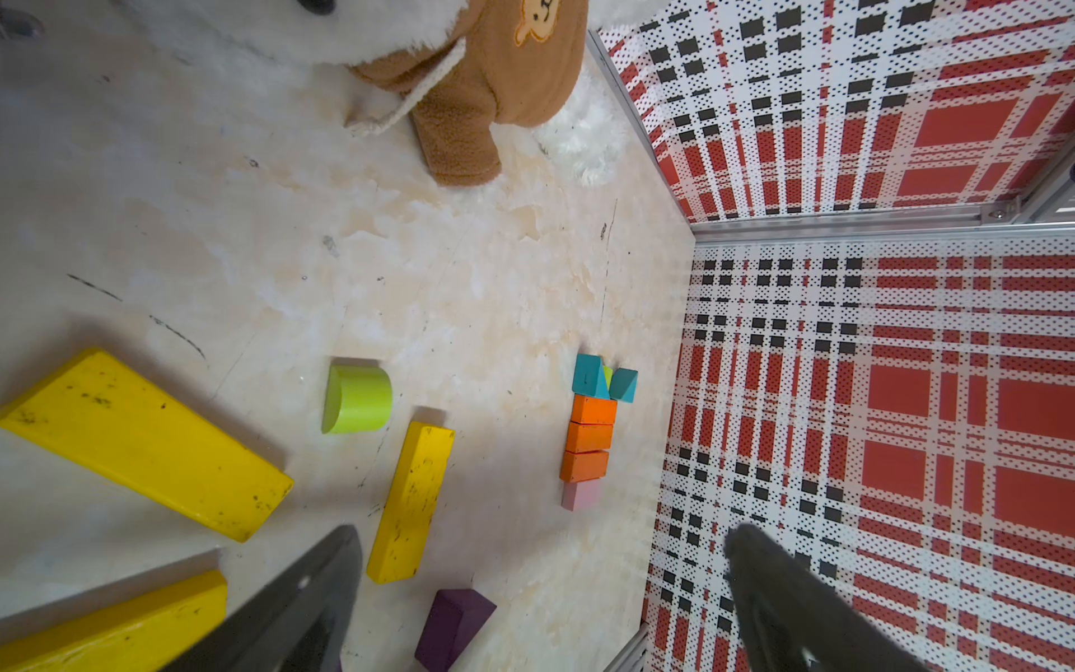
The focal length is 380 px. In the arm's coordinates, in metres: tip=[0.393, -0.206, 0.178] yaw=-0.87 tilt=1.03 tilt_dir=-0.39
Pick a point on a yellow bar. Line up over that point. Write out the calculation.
Yellow bar: at (95, 414)
Spot straight below the gripper: (276, 432)
Gap right in the picture ~ -0.057 m
Gap up in the picture ~ 0.024 m
Picture right, in the arm's axes = (cos(yaw), sin(yaw)) = (cos(-0.87), sin(-0.87)) = (0.645, -0.764)
Picture up, in the arm's axes = (-sin(yaw), cos(yaw)) = (0.764, 0.645)
Move = gap right * picture right + gap up * picture up = -0.057 * (0.645, -0.764) + 0.024 * (0.764, 0.645) = (-0.018, 0.059) m
Goal = tip + move = (0.393, -0.206) + (-0.018, 0.059) = (0.375, -0.147) m
Distance to move = sqrt((-0.018)**2 + 0.059**2) = 0.062 m
Lined up before moving (within 0.02 m)? 0.062 >= 0.02, so no
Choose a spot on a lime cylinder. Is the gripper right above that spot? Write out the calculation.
Lime cylinder: at (360, 386)
Spot straight below the gripper: (276, 432)
Gap right in the picture ~ 0.035 m
Gap up in the picture ~ 0.018 m
Picture right, in the arm's axes = (cos(yaw), sin(yaw)) = (cos(-0.87), sin(-0.87)) = (0.645, -0.764)
Picture up, in the arm's axes = (-sin(yaw), cos(yaw)) = (0.764, 0.645)
Move = gap right * picture right + gap up * picture up = 0.035 * (0.645, -0.764) + 0.018 * (0.764, 0.645) = (0.036, -0.015) m
Goal = tip + move = (0.393, -0.206) + (0.036, -0.015) = (0.429, -0.221) m
Distance to move = sqrt(0.036**2 + (-0.015)**2) = 0.039 m
Lined up (within 0.02 m)? 0.039 >= 0.02, so no
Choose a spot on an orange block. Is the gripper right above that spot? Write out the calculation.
Orange block: at (584, 465)
Spot straight below the gripper: (276, 432)
Gap right in the picture ~ 0.289 m
Gap up in the picture ~ -0.108 m
Picture right, in the arm's axes = (cos(yaw), sin(yaw)) = (cos(-0.87), sin(-0.87)) = (0.645, -0.764)
Picture up, in the arm's axes = (-sin(yaw), cos(yaw)) = (0.764, 0.645)
Move = gap right * picture right + gap up * picture up = 0.289 * (0.645, -0.764) + (-0.108) * (0.764, 0.645) = (0.104, -0.290) m
Goal = tip + move = (0.393, -0.206) + (0.104, -0.290) = (0.497, -0.496) m
Distance to move = sqrt(0.104**2 + (-0.290)**2) = 0.308 m
Lined up (within 0.02 m)? 0.308 >= 0.02, so no
